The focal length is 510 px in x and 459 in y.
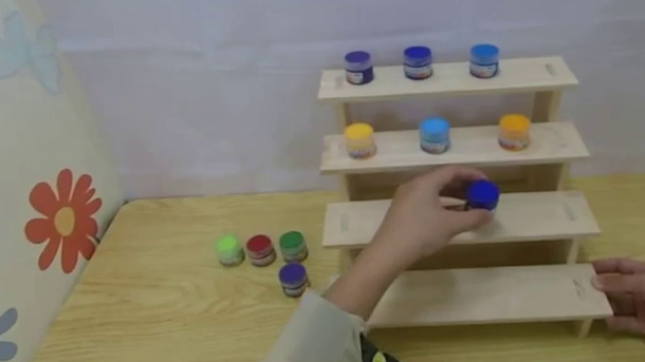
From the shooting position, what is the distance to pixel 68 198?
2.371 ft

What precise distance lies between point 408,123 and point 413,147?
0.340 ft

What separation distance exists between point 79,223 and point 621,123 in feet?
2.47

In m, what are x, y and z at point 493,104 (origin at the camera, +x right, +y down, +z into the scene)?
(0.231, -0.113, 0.670)

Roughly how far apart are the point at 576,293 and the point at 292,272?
0.32m

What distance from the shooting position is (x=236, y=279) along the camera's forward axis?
70.3 cm

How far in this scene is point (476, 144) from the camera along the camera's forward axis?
57.4 cm

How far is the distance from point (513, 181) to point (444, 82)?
0.724 ft

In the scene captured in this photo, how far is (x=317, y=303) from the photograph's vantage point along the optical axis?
1.462 ft

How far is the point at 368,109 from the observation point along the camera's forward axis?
2.261 feet

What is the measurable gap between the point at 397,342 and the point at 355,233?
136 millimetres

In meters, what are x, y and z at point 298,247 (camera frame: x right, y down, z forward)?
(-0.029, 0.092, 0.692)

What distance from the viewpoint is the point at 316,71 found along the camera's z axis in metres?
0.63

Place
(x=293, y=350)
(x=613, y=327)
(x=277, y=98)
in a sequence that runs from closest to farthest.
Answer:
(x=293, y=350)
(x=613, y=327)
(x=277, y=98)

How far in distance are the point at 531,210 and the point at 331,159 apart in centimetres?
23.4

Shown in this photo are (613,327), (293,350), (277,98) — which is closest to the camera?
(293,350)

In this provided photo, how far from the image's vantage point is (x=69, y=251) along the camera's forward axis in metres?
0.73

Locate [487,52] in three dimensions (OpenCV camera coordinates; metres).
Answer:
(0.192, -0.164, 0.567)

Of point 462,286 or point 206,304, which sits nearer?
point 462,286

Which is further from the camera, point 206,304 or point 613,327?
point 206,304

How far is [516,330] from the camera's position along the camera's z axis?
1.891 ft

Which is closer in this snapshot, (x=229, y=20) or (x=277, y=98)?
(x=229, y=20)

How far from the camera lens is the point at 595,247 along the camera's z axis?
635 mm
